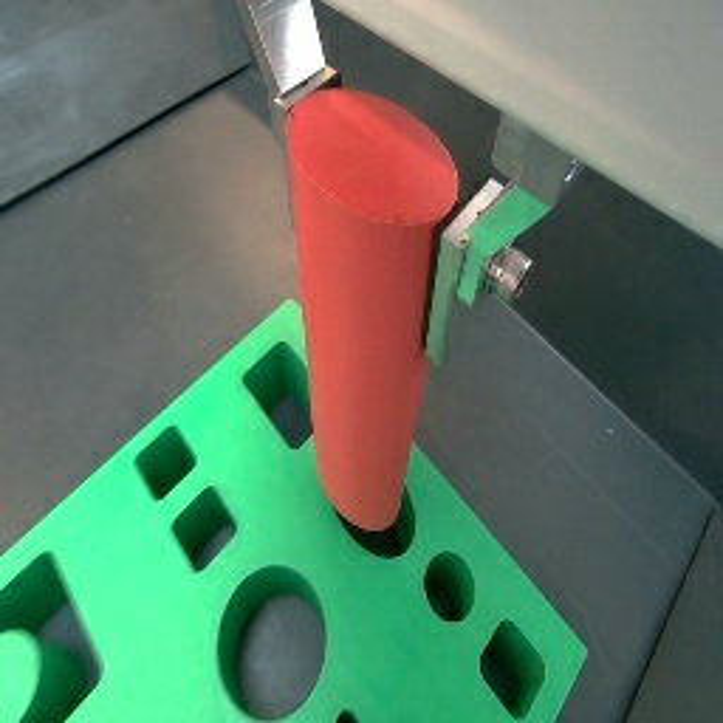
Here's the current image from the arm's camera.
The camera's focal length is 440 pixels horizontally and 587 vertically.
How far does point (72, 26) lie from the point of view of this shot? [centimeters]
~41.1 centimeters
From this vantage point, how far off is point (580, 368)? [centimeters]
~34.4 centimeters
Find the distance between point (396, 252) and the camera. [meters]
~0.111 meters
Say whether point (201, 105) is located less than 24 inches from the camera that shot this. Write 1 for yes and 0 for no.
1
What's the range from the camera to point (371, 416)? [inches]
~6.0 inches
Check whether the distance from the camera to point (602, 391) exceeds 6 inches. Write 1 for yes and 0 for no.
1
